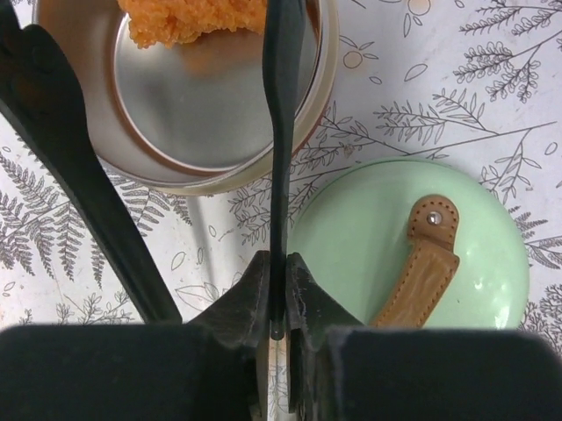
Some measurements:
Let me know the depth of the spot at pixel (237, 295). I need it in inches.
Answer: Estimated at 4 in.
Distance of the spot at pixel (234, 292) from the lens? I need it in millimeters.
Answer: The spot at pixel (234, 292) sits about 100 mm away.
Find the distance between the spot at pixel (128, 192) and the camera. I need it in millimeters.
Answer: Looks like 204 mm.
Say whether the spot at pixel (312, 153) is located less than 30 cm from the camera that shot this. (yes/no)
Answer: yes
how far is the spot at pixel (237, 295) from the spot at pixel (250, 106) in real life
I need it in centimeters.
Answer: It comes to 12 cm.
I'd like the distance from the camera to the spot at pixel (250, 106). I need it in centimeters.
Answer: Roughly 19 cm.
